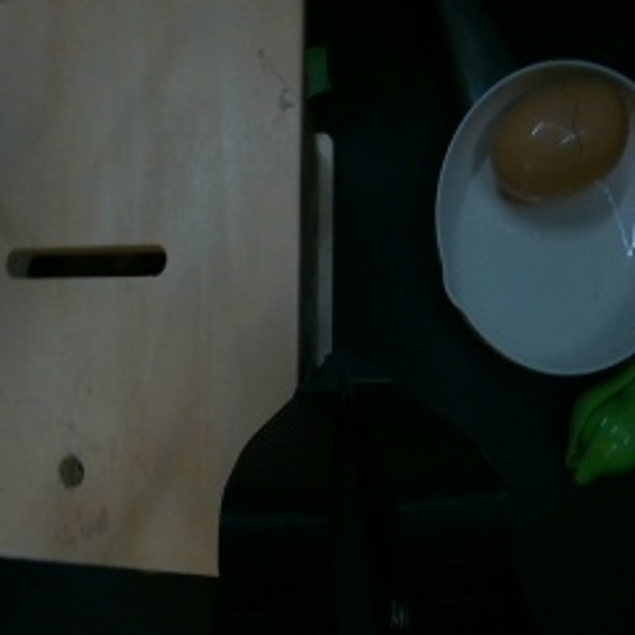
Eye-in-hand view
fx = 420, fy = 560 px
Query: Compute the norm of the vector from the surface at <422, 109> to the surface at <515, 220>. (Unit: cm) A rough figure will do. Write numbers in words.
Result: seven centimetres
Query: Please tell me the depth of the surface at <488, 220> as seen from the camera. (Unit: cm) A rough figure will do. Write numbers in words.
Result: twenty-three centimetres
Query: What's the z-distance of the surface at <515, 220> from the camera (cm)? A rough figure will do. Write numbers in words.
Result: twenty-three centimetres
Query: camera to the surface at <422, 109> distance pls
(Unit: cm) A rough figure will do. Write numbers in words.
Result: twenty-five centimetres
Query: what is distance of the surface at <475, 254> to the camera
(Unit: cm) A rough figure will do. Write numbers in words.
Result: twenty-three centimetres
